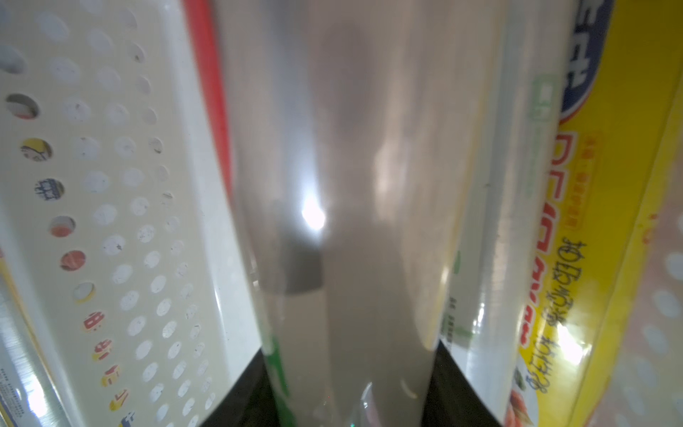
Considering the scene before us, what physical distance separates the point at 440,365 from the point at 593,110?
3.70 inches

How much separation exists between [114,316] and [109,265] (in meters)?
0.03

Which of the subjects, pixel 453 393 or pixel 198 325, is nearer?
pixel 453 393

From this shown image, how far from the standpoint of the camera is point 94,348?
13.7cm

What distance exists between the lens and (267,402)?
7.3cm

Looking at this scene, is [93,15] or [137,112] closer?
[93,15]

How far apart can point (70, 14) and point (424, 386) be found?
20.5 centimetres

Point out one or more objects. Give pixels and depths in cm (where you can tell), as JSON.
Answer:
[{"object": "yellow roll", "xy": [610, 221], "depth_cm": 8.8}, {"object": "silver-white roll", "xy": [350, 185]}, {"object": "white perforated basket", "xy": [110, 185]}]

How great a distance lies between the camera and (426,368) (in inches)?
3.17

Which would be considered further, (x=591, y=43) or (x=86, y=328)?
(x=86, y=328)

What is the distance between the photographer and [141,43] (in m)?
0.13

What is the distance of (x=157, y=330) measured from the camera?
0.17 m

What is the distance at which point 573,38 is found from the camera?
7.8 centimetres

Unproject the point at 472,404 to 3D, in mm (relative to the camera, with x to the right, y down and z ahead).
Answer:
(34, 48, 63)

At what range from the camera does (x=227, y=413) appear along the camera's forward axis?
2.45 inches

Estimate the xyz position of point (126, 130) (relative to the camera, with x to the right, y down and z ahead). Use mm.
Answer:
(-123, -42, 135)

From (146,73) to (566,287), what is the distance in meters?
0.24

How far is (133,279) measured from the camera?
149 mm
